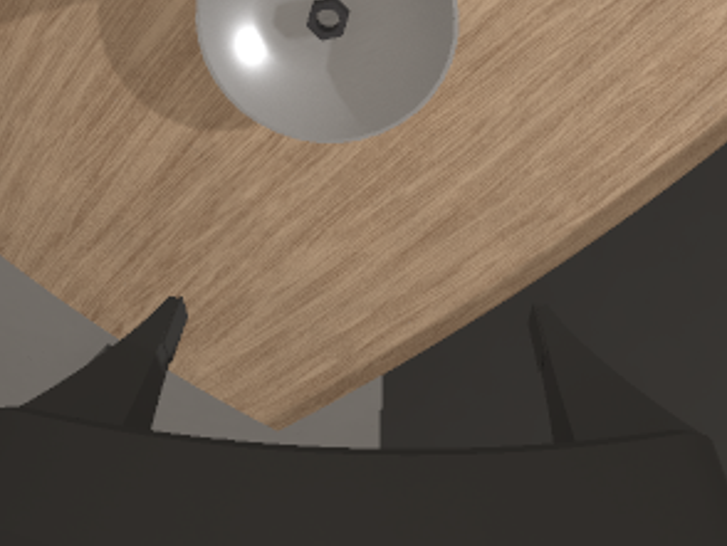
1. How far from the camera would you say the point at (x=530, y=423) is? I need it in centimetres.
68.8cm
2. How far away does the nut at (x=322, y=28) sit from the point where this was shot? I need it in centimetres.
36.1cm
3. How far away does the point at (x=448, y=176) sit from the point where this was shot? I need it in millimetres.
453mm
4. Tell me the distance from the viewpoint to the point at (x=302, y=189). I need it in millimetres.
467mm
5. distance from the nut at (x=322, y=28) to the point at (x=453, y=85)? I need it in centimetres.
10.5cm
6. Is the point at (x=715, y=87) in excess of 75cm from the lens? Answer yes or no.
no
